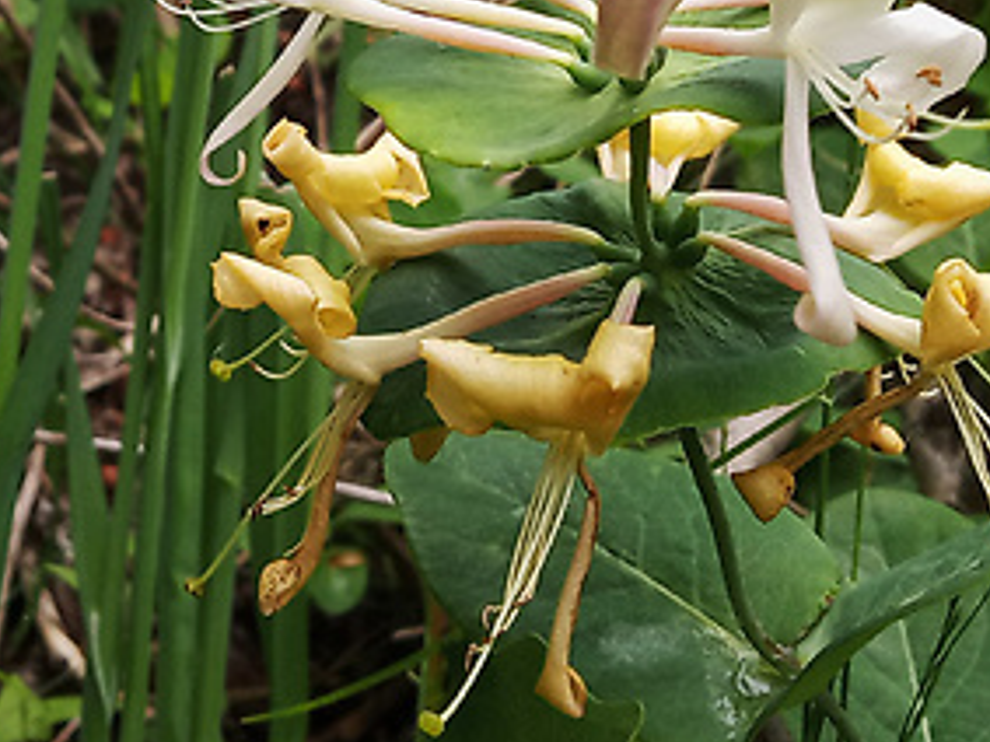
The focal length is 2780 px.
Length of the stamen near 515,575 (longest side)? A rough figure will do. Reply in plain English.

I'd guess 25mm.

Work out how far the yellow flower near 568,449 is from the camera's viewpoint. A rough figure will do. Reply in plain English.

216mm.

